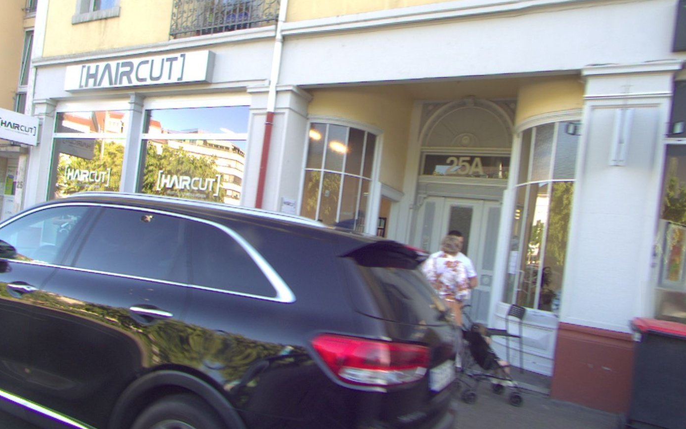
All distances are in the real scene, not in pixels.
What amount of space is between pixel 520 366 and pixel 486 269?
2878 mm

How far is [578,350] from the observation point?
549cm

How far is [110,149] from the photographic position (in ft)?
41.0

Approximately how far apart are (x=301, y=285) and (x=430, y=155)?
7.73 meters

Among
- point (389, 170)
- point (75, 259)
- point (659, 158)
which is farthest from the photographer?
point (389, 170)

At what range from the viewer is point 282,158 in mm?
7566

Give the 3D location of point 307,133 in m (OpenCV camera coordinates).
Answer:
(-0.60, -1.27, 8.11)

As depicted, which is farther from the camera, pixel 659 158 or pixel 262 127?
pixel 262 127

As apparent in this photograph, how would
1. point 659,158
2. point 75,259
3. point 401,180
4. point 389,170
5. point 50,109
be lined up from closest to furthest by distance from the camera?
point 75,259 < point 659,158 < point 389,170 < point 401,180 < point 50,109

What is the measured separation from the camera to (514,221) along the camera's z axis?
23.9 feet

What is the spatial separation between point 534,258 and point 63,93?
996cm

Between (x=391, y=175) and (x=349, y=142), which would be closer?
(x=349, y=142)

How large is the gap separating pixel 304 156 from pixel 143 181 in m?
3.65

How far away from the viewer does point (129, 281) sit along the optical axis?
2.56m

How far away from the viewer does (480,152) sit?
358 inches

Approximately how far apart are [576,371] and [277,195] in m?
4.55

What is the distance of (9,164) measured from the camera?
494 inches

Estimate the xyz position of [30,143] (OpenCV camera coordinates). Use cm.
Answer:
(-689, -152, 1040)

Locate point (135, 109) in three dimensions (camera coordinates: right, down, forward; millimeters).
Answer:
(-3988, -1940, 9273)

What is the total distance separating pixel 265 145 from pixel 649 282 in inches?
206

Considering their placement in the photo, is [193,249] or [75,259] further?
[75,259]

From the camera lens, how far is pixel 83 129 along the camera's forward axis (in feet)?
38.9

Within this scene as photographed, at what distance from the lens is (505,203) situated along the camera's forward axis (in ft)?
29.4
